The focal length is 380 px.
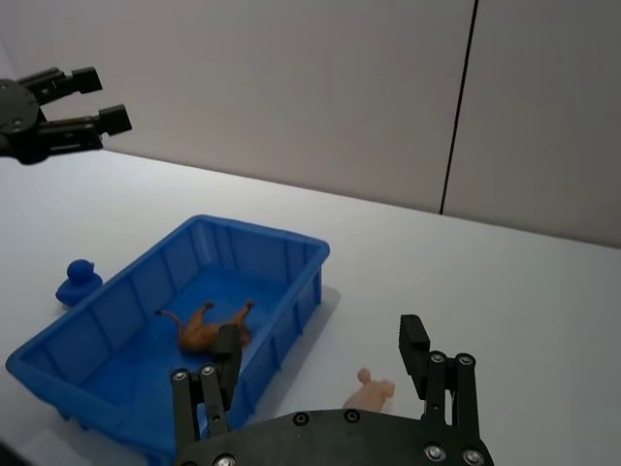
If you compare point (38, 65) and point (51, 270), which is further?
point (38, 65)

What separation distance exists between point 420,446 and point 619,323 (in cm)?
39.7

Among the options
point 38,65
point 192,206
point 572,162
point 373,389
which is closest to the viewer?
point 373,389

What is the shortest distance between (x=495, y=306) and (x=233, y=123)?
1.670 feet

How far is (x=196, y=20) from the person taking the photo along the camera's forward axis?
0.602m

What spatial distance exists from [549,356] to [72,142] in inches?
17.33

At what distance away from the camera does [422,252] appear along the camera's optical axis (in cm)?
49.4

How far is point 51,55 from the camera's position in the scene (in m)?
0.776

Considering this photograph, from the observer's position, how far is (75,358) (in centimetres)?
33.7

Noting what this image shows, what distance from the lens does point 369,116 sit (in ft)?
1.835

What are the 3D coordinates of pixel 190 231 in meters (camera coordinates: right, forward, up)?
(-0.139, 0.452, 0.002)

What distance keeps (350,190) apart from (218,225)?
267mm

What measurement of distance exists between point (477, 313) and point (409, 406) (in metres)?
0.139

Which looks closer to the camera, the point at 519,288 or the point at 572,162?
the point at 519,288

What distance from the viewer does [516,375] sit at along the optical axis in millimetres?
341

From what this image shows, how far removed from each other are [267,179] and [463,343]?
451 millimetres

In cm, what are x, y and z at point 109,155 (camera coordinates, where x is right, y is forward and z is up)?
(-43.0, 82.1, 16.8)

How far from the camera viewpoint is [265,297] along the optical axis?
438 mm

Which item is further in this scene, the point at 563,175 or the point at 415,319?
the point at 563,175

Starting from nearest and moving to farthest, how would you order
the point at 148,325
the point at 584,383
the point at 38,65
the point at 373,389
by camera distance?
the point at 373,389, the point at 584,383, the point at 148,325, the point at 38,65

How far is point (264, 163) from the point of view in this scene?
27.21 inches

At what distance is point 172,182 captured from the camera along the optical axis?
70.8 centimetres

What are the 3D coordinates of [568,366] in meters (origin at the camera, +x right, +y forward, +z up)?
(0.237, 0.345, -0.121)
